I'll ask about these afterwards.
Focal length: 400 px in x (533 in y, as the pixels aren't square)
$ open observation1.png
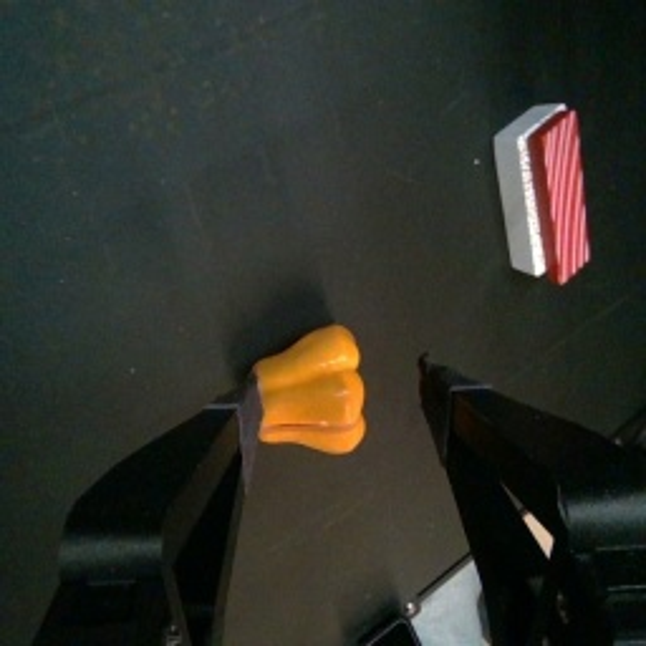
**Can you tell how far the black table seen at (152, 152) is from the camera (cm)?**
17.7cm.

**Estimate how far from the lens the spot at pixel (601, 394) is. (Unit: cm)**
33.4cm.

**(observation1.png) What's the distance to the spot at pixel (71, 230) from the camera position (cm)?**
17.4cm.

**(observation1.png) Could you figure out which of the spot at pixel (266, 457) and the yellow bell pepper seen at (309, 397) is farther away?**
The spot at pixel (266, 457).

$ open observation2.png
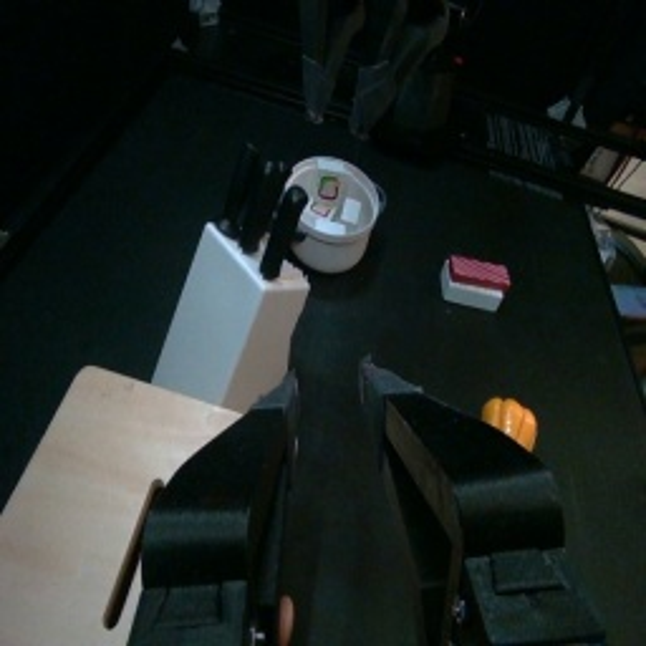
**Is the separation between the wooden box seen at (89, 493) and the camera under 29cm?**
Yes.

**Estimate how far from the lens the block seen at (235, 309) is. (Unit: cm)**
28.9cm.

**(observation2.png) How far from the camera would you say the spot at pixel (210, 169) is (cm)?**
53.9cm.

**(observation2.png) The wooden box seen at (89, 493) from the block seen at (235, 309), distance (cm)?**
12.5cm.

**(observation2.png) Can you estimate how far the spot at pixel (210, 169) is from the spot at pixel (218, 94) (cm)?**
15.1cm.

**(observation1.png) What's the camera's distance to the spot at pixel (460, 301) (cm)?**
25.8cm.

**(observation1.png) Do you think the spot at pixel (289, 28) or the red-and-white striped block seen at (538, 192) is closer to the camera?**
The spot at pixel (289, 28).

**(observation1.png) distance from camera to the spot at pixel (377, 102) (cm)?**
20.7cm.

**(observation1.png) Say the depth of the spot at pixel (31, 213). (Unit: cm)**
16.7cm.

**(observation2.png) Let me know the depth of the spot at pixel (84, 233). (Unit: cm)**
45.2cm.

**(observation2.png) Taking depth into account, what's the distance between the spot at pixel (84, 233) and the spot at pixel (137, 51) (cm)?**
26.7cm.

